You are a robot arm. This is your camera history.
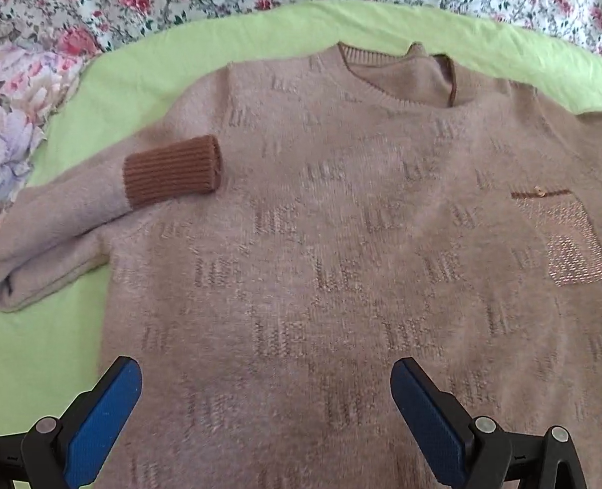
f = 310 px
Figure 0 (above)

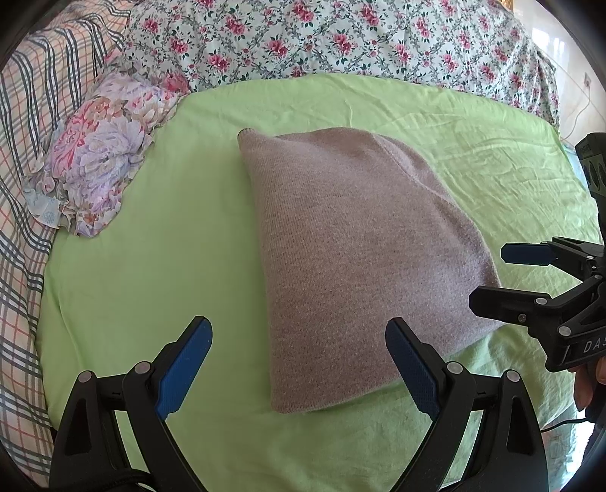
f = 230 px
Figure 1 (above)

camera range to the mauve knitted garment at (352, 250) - 6.9 inches
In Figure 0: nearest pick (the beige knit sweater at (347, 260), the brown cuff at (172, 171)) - The beige knit sweater
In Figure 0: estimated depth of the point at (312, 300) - 6.3 inches
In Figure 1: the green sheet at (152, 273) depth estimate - 9.2 inches
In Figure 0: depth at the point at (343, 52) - 11.0 inches
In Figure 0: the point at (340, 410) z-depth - 5.0 inches
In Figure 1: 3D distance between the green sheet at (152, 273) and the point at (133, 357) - 4.0 inches
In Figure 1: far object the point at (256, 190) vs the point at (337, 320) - The point at (256, 190)
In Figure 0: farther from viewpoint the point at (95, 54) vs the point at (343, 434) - The point at (95, 54)
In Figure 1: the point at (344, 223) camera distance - 7.2 inches
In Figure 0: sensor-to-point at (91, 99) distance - 12.4 inches
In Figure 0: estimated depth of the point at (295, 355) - 5.7 inches
